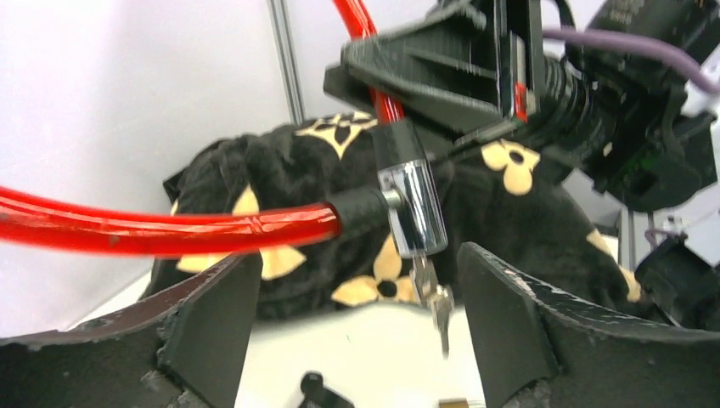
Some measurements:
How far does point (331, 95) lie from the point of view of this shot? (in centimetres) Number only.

17.0

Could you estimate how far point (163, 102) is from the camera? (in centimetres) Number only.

64.4

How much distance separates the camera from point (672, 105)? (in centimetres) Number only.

23.0

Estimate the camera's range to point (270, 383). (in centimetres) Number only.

44.9

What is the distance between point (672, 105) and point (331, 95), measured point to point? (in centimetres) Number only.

21.9

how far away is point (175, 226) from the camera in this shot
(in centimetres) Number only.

11.1

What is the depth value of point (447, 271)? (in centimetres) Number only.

49.7

